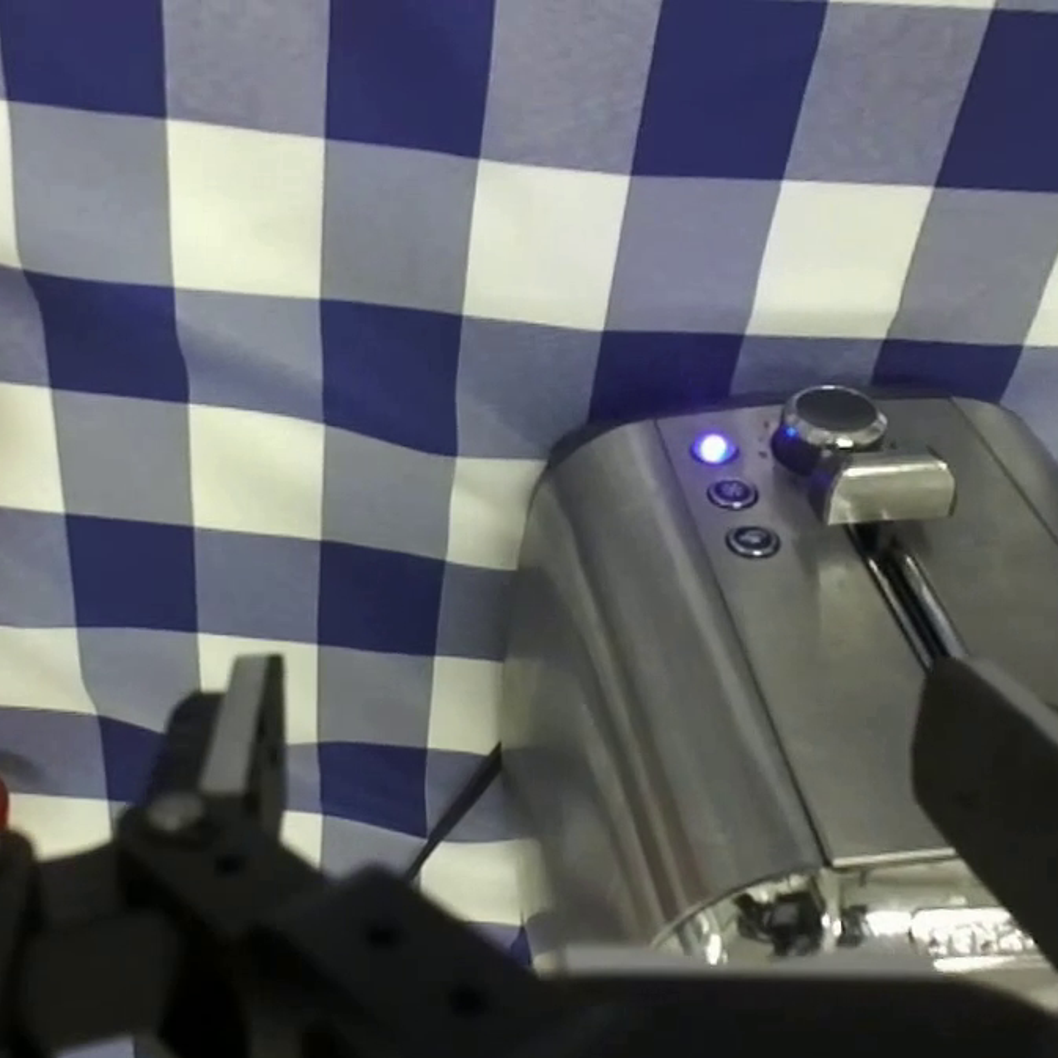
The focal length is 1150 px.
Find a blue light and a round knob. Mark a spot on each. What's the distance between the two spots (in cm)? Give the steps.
Blue light: at (709, 450), depth: about 30.1 cm
Round knob: at (835, 422), depth: about 28.5 cm
Gap across the image: about 2.7 cm
Depth gap = 30.1 - 28.5 = 1.6 cm
Straight-line distance = sqrt(gap across the image^2 + depth gap^2) = sqrt(2.7^2 + 1.6^2) = 3.1 cm
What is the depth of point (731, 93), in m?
0.288
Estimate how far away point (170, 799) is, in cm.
11.7
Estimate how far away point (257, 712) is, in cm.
13.9
